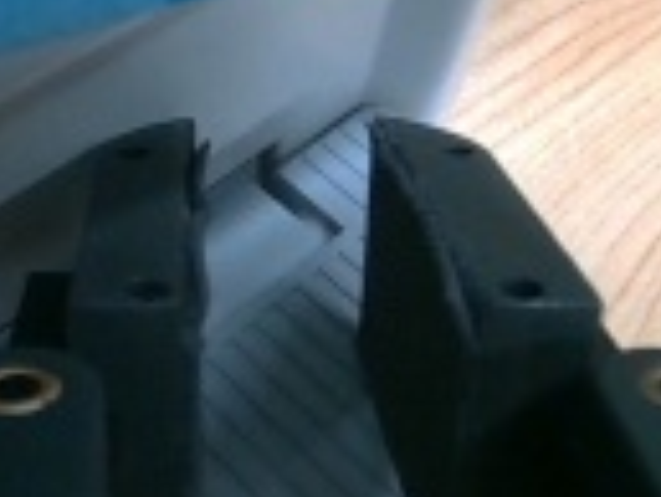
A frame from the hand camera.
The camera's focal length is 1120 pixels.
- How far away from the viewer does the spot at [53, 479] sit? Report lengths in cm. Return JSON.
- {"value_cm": 6.2}
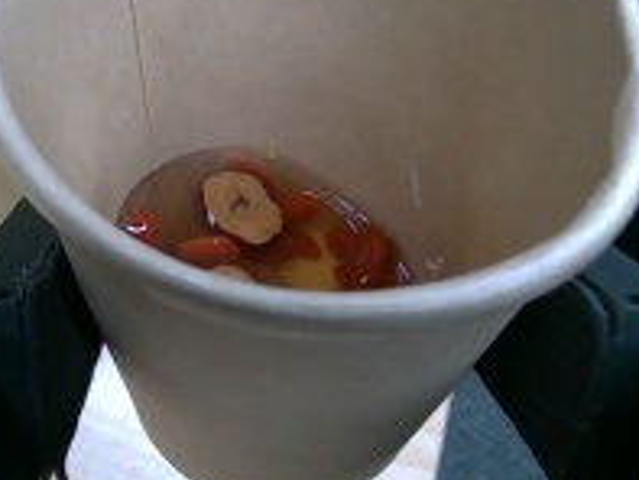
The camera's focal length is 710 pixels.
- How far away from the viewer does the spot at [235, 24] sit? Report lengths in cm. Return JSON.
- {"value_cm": 10.0}
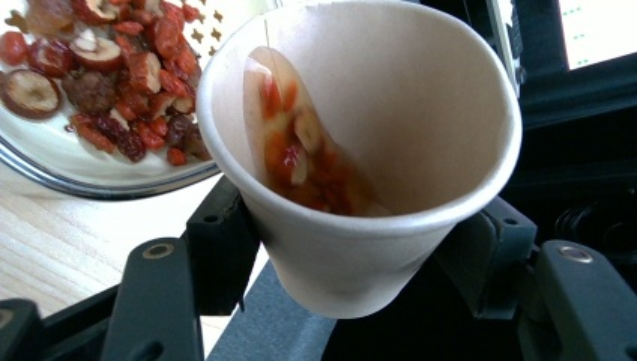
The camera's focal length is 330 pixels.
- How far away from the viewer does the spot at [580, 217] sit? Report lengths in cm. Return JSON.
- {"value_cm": 99.7}
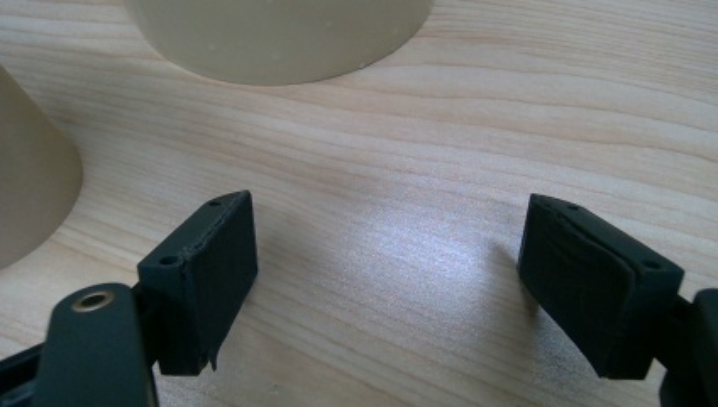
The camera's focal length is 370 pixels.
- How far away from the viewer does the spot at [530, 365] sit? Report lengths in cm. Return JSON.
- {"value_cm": 9.2}
